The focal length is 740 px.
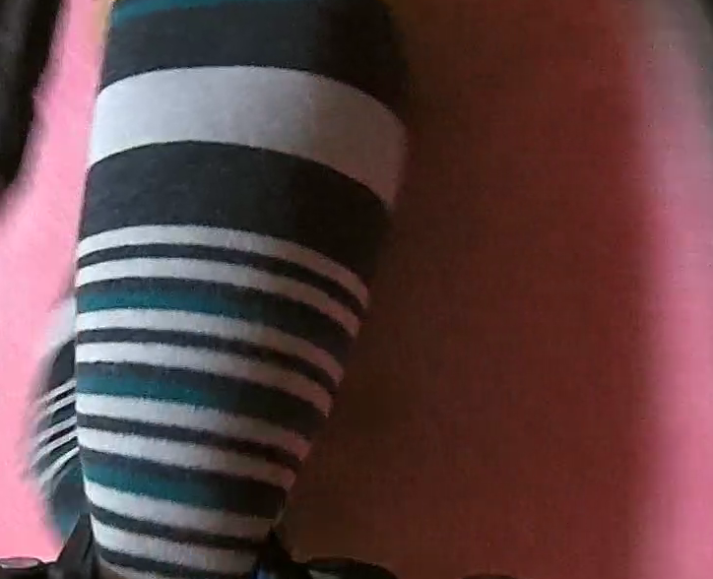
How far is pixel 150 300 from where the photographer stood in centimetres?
11.7

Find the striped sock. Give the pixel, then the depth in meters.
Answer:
[237, 201], 0.121 meters

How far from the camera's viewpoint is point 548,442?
0.560 feet

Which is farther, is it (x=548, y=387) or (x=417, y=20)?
(x=417, y=20)

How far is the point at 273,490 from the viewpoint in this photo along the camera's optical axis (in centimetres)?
11.8

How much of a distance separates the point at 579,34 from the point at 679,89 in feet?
0.121

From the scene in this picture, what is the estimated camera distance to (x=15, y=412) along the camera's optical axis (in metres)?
0.519

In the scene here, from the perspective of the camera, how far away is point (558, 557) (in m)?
0.159

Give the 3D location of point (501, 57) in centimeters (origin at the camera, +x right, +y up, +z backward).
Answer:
(4.5, 6.9, -20.9)

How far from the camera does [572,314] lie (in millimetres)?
173

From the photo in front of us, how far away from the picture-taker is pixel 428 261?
0.216m

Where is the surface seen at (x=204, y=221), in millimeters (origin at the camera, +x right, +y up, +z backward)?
(-25, 12, -120)

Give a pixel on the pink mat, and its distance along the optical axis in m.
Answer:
(533, 221), 0.189 m

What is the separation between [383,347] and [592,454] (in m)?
0.081

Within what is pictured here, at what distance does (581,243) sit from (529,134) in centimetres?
3.7

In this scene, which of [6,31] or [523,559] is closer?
[523,559]

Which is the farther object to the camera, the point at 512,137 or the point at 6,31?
the point at 6,31

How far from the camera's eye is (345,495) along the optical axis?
221 mm

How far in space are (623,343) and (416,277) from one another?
2.91 inches
